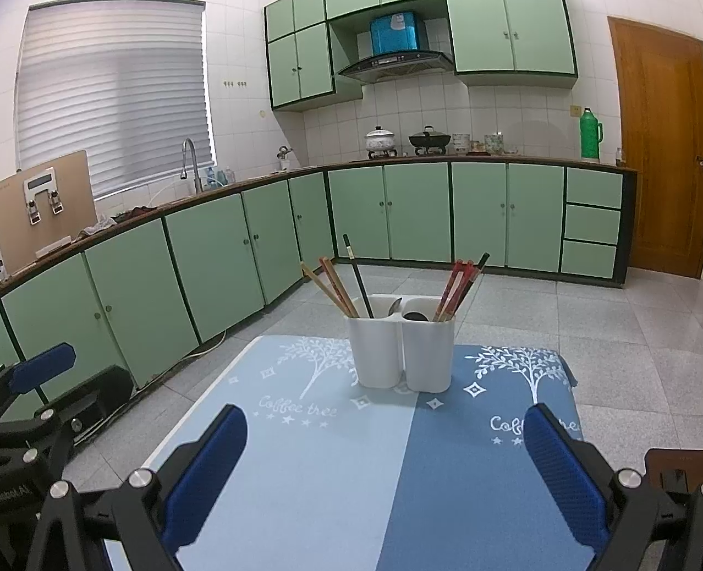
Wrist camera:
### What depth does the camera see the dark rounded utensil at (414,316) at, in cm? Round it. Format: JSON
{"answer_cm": 43}

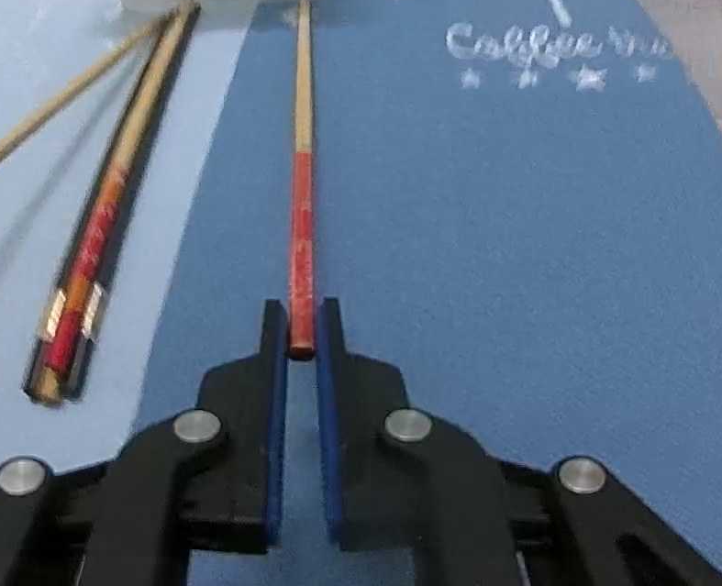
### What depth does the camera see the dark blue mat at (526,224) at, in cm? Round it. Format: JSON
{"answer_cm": 19}

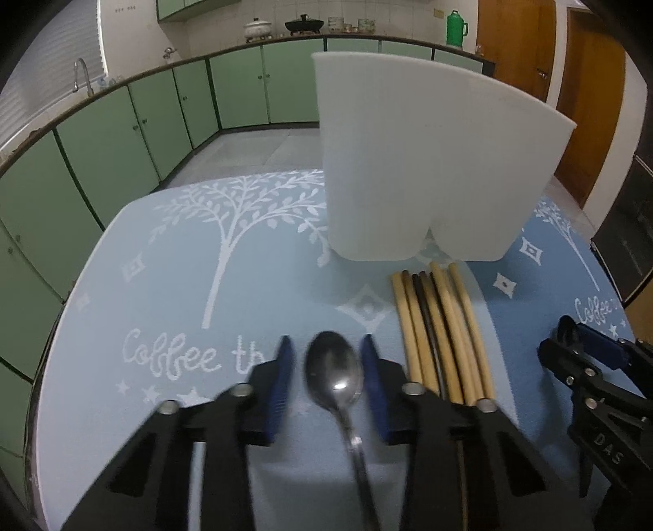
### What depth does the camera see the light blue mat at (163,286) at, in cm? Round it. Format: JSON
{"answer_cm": 15}

